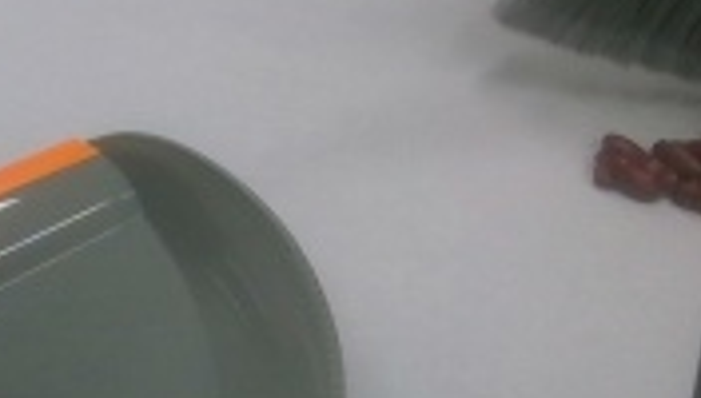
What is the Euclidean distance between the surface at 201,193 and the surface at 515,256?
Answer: 8.8 centimeters.
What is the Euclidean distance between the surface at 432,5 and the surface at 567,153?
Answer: 9.3 centimeters.
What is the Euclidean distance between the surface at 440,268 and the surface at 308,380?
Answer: 5.6 centimeters.
